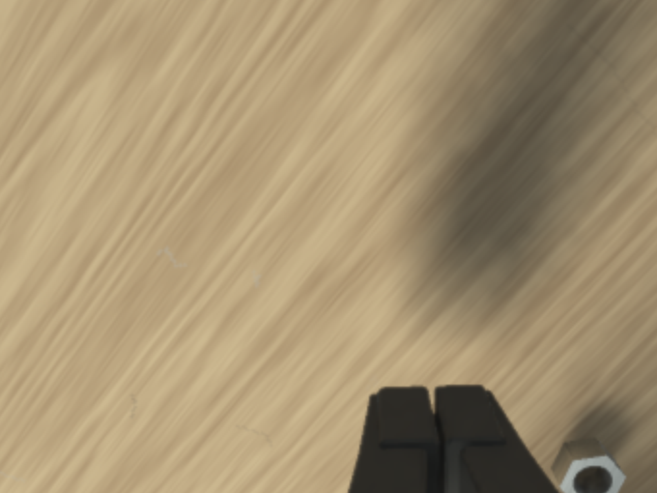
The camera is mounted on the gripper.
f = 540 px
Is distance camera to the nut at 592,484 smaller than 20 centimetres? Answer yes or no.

yes

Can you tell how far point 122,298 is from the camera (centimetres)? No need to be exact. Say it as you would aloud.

twelve centimetres

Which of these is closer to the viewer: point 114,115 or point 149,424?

point 114,115

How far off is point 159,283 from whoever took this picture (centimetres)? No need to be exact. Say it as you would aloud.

twelve centimetres

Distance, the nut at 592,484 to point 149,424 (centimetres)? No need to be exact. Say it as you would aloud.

ten centimetres

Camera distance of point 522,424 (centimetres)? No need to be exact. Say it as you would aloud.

twelve centimetres

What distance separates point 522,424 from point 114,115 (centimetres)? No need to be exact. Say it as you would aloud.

eleven centimetres

